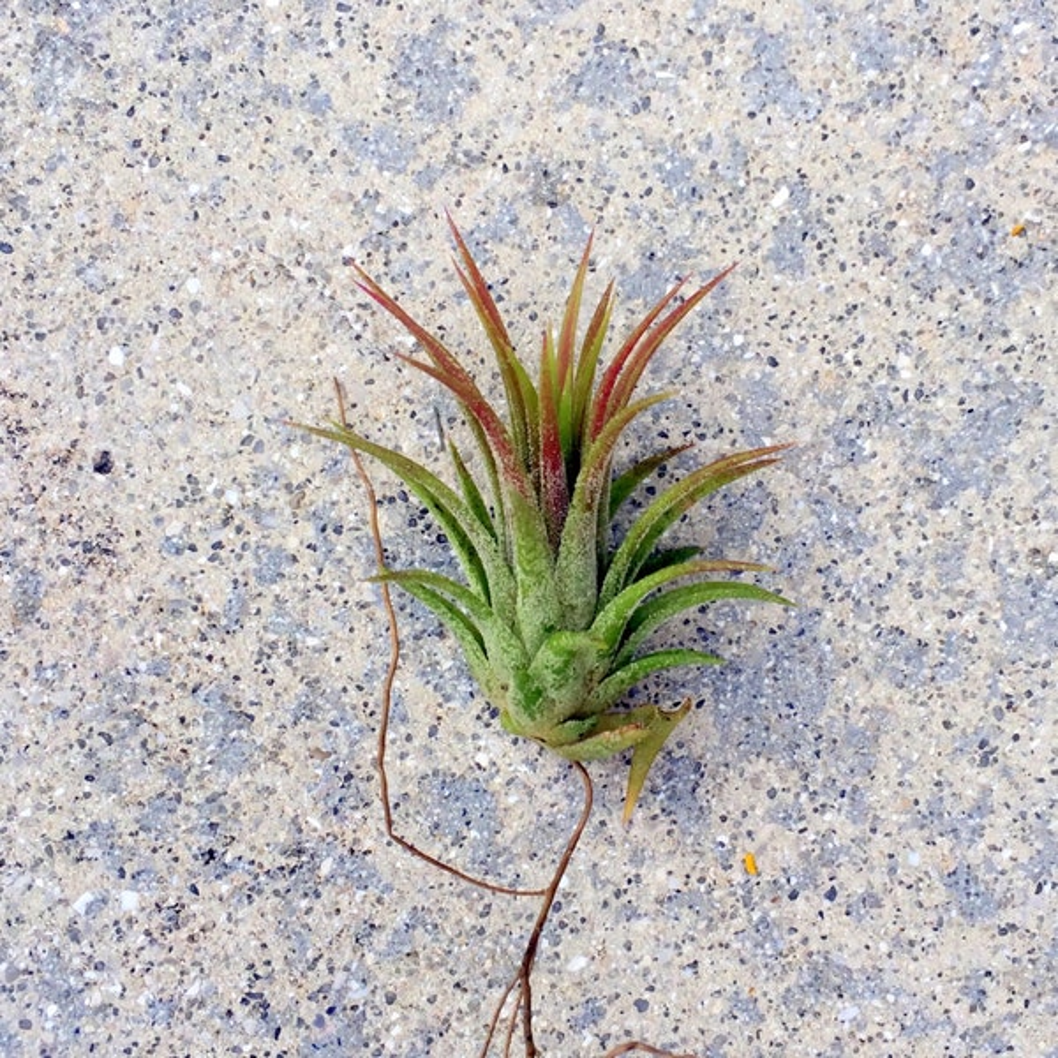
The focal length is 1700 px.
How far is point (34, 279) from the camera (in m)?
0.255
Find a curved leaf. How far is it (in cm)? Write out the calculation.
Pixel: (674, 510)
Edge pixels: (600, 591), (787, 445)
Size in pixels = sqrt((787 - 600)^2 + (591 - 445)^2) = 237 px
Real size ≈ 3.2 cm
Depth = focal length * real size / size in pixels = 1700 * 3.2 / 237 = 23.0 cm
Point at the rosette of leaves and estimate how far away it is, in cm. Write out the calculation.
Pixel: (561, 528)
Edge pixels: (450, 221), (625, 813)
Size in pixels = sqrt((625 - 450)^2 + (813 - 221)^2) = 617 px
Real size ≈ 8.3 cm
Depth = focal length * real size / size in pixels = 1700 * 8.3 / 617 = 22.9 cm
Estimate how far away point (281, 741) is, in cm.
25.2
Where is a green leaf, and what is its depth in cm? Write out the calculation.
Pixel: (588, 521)
Edge pixels: (566, 626), (625, 408)
Size in pixels = sqrt((625 - 566)^2 + (626 - 408)^2) = 226 px
Real size ≈ 3.0 cm
Depth = focal length * real size / size in pixels = 1700 * 3.0 / 226 = 22.6 cm
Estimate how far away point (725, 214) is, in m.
0.251
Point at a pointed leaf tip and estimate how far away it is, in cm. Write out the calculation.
Pixel: (649, 752)
Edge pixels: (621, 817), (685, 699)
Size in pixels = sqrt((685 - 621)^2 + (817 - 699)^2) = 134 px
Real size ≈ 1.9 cm
Depth = focal length * real size / size in pixels = 1700 * 1.9 / 134 = 24.1 cm
